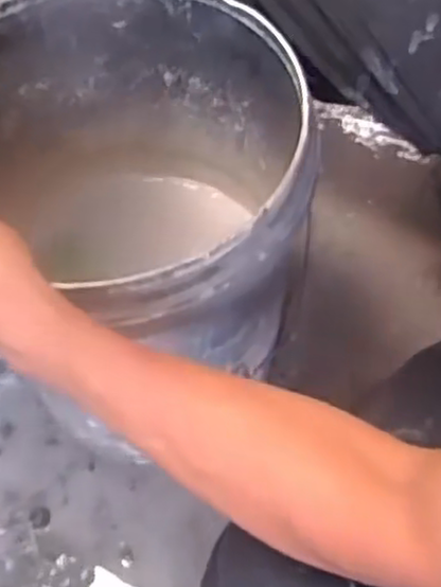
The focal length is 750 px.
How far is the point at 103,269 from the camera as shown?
0.78 metres

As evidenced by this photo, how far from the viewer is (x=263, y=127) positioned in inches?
26.10

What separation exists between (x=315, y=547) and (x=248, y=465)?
5.5 centimetres

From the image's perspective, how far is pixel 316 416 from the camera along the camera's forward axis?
42.3 centimetres

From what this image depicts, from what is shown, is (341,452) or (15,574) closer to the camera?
(341,452)

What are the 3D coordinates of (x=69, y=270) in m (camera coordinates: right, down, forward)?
(-0.154, -0.024, 0.765)

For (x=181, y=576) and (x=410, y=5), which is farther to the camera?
(x=181, y=576)

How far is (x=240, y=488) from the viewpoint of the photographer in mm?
406

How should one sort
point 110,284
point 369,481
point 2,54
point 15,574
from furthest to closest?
1. point 15,574
2. point 2,54
3. point 110,284
4. point 369,481

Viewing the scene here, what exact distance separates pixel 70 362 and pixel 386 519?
18.0 cm

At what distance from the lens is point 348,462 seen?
1.303 ft

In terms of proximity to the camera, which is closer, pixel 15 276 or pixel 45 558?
pixel 15 276

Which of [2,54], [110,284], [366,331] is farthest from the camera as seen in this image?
[366,331]

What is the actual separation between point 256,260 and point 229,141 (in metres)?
0.31

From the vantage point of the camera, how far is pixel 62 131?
73.8cm

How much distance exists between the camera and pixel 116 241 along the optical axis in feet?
2.56

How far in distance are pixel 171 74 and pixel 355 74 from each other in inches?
6.61

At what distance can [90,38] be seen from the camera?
2.111 ft

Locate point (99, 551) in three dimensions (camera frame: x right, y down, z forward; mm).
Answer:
(-116, 244, 739)

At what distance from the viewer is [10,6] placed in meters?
0.59

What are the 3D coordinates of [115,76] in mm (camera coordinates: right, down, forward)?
(-98, -201, 684)

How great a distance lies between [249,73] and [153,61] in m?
0.10

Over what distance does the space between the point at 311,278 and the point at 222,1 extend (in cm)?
38.6
